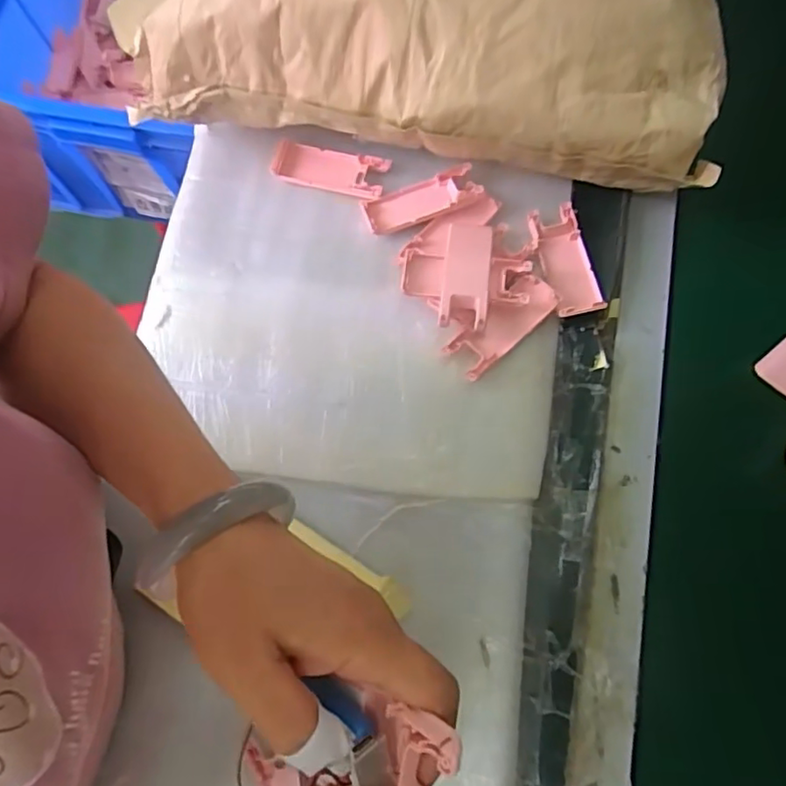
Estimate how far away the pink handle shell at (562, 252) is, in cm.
51.0
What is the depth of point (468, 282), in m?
0.48
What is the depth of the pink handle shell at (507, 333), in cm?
49.0
